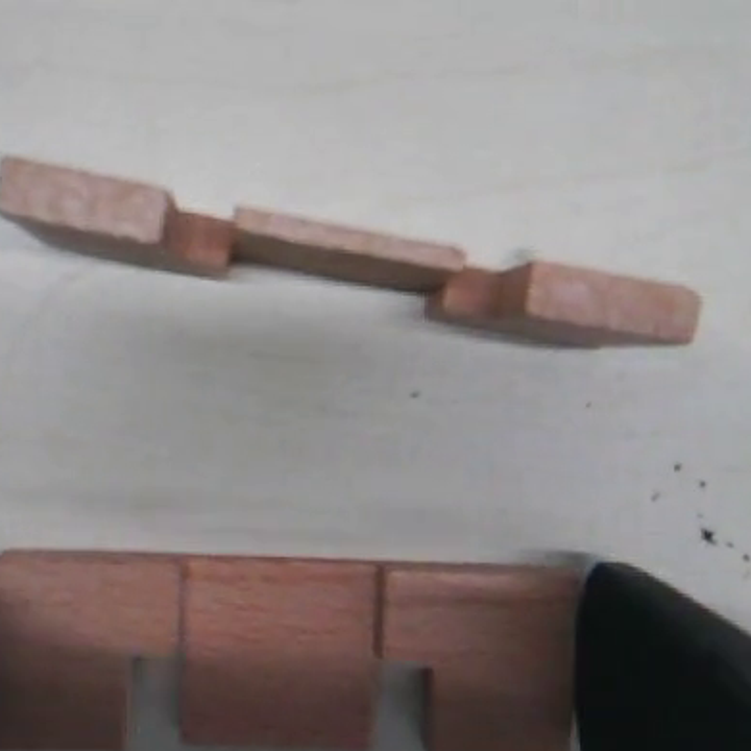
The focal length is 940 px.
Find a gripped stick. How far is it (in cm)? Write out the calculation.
Position in the image: (281, 652)
Opposite edges: (278, 745), (285, 557)
Size in pixels = sqrt((285 - 278)^2 + (745 - 557)^2) = 188 px
Actual size ≈ 2.4 cm
Distance from the camera = focal length * actual size / size in pixels = 940 * 2.4 / 188 = 12.0 cm
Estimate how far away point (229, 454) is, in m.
0.125
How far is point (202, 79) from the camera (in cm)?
12.4
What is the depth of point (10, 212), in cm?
10.2
